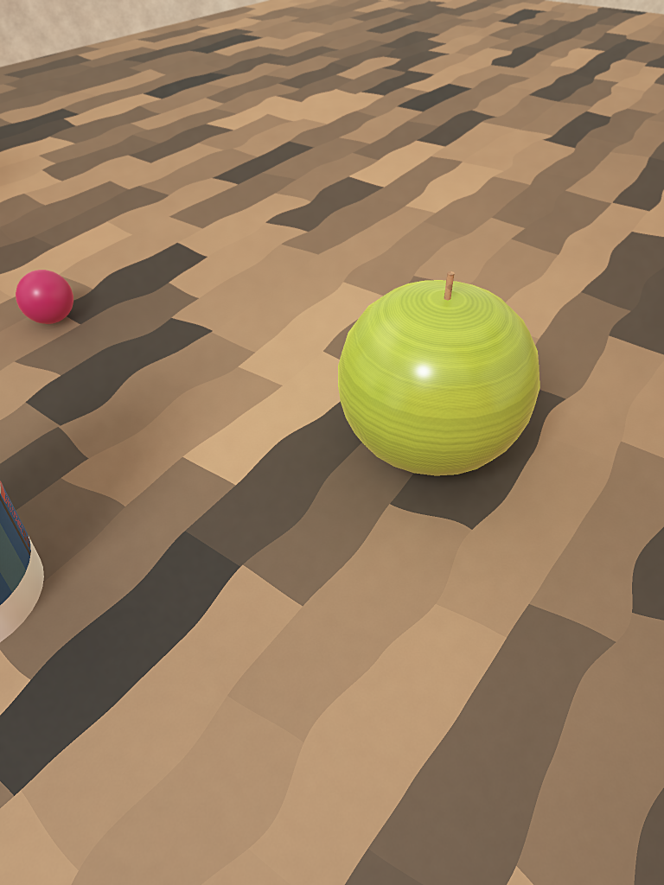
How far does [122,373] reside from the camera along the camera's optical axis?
1.067ft

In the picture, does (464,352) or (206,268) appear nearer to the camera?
(464,352)

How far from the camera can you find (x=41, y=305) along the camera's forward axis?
33.9cm

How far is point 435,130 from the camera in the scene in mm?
582

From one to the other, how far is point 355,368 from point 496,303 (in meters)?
0.057

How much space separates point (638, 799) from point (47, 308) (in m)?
0.331

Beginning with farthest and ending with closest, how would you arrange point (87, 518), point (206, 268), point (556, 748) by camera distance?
1. point (206, 268)
2. point (87, 518)
3. point (556, 748)

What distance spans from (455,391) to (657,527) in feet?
0.337

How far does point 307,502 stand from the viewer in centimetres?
26.3

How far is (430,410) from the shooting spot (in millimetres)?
226

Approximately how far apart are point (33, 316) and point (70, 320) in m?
0.021

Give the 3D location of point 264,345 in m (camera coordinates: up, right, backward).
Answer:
(0.051, -0.036, -0.343)

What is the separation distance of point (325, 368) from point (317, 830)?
208 millimetres

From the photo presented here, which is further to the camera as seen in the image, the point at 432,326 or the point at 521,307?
the point at 521,307

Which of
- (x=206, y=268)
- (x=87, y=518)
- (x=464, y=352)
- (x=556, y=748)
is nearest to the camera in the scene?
(x=556, y=748)

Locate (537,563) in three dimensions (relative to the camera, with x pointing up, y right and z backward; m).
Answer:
(-0.045, 0.076, -0.241)

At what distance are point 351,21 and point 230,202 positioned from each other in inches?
24.07

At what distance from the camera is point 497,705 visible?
0.663 feet

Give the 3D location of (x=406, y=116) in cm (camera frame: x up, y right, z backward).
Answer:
(30.7, 7.0, -61.2)

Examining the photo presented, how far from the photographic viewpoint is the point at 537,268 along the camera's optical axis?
401mm

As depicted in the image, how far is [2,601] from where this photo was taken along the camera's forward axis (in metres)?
0.211

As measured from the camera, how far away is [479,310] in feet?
0.767

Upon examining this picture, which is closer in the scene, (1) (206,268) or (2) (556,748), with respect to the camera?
(2) (556,748)
